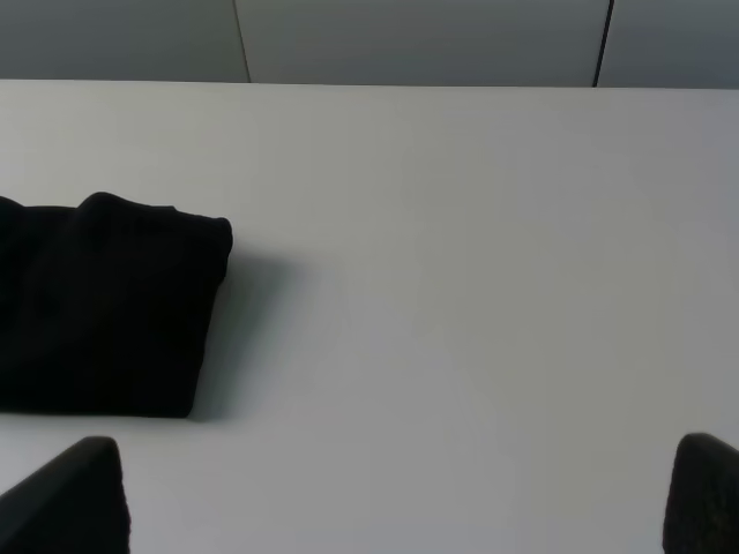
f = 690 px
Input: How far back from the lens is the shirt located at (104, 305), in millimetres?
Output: 435
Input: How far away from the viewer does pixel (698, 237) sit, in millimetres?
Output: 504
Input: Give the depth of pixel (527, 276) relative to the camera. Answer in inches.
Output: 19.3
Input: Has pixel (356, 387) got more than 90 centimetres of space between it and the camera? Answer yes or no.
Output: No
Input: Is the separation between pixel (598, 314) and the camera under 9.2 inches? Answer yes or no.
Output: No
